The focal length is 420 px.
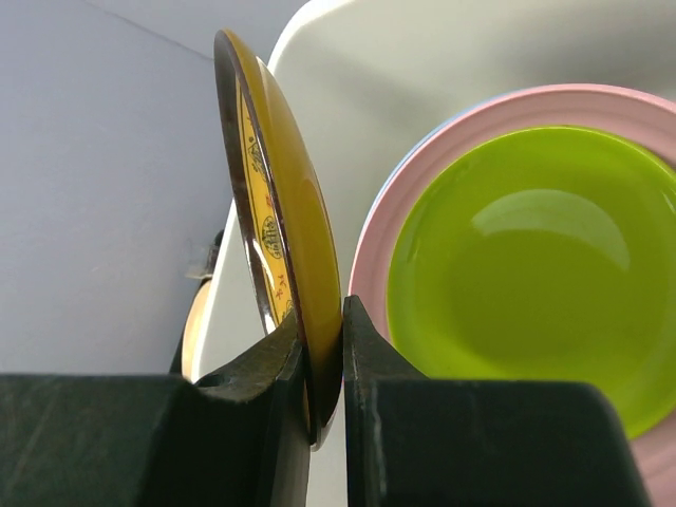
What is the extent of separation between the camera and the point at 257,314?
304 mm

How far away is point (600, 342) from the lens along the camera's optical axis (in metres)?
0.178

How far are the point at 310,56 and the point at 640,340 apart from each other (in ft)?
0.814

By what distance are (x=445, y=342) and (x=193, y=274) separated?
52.3 cm

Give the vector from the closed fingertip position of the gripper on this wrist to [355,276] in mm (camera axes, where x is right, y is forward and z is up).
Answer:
(11, 117, 3)

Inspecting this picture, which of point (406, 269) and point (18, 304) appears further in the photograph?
point (18, 304)

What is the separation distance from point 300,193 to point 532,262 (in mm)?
144

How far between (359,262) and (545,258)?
0.111m

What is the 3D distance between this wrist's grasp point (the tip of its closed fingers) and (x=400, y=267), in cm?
10.7

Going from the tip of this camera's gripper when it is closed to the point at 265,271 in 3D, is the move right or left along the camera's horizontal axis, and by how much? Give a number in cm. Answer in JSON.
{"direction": "left", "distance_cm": 3.7}

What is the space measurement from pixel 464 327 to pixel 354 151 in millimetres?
164

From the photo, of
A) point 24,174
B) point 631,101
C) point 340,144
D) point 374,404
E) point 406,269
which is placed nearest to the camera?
point 374,404

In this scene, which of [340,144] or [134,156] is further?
[134,156]

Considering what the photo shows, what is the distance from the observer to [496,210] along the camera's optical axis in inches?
8.51

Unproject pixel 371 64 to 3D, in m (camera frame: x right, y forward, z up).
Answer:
(0.017, 0.283, 0.128)

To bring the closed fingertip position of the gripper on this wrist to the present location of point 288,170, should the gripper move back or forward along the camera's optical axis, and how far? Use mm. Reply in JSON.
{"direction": "back", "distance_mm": 49}

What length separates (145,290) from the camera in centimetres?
71.6

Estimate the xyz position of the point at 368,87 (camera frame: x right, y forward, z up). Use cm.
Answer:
(1.6, 30.1, 11.9)

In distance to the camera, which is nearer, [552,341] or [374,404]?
[374,404]

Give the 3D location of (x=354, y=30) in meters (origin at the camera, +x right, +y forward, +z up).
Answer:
(0.005, 0.251, 0.134)

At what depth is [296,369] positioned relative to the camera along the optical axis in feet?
0.268

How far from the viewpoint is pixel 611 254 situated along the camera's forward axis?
0.581 ft

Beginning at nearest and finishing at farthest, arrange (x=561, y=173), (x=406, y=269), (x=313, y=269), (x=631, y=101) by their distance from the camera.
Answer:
(x=313, y=269)
(x=631, y=101)
(x=561, y=173)
(x=406, y=269)

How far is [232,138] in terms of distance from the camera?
20.1cm

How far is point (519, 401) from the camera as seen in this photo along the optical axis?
3.3 cm

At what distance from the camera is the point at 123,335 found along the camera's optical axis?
0.717 metres

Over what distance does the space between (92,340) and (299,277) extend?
29.10 inches
